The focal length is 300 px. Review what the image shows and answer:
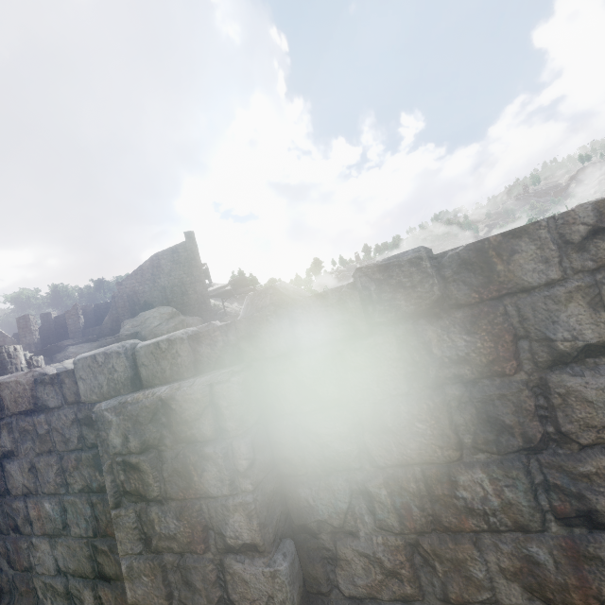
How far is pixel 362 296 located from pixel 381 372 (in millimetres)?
480

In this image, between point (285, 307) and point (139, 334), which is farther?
point (139, 334)

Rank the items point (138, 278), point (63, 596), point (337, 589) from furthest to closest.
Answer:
point (138, 278) → point (63, 596) → point (337, 589)

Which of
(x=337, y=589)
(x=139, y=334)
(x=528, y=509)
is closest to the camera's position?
(x=528, y=509)

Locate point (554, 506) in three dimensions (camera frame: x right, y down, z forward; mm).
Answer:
(1314, 1063, 1578)

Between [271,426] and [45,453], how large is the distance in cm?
256

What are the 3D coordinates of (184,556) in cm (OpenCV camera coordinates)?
(-79, 170, 203)

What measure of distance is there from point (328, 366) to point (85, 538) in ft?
9.97

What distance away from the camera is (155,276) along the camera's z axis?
3859 cm

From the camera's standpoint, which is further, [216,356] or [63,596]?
[63,596]

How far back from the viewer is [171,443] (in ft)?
6.67

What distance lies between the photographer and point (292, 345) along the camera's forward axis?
6.66ft

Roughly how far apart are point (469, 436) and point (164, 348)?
215cm

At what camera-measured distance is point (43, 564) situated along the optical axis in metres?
3.13

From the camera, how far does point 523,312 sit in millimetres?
1587

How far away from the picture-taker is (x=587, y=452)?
1.52m

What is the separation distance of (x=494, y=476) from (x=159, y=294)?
4156 cm

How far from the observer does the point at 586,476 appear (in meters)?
1.52

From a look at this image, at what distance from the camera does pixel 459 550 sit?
5.75 feet

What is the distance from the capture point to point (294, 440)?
207cm

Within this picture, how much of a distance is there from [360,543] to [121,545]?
68.4 inches

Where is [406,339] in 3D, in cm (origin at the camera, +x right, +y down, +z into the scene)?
(61, 22, 179)

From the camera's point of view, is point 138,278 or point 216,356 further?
point 138,278
